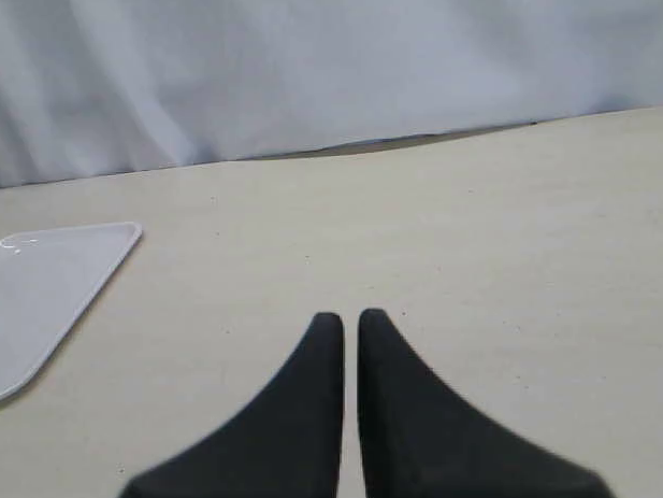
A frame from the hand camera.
For pixel (154, 173) and pixel (638, 160), how much farther from the camera is the first? No need to be exact.
0.18 m
Report the depth value at pixel (120, 152). No need to be exact.
0.72 m
Can you tell how far pixel (175, 353) is from the camera? No need to be exact.
0.40 m
how about pixel (230, 100), is it farther than 0.3 m from the camera
Return a boolean.
True
Let me know the depth of pixel (56, 83). No need to be exact.
0.66 m
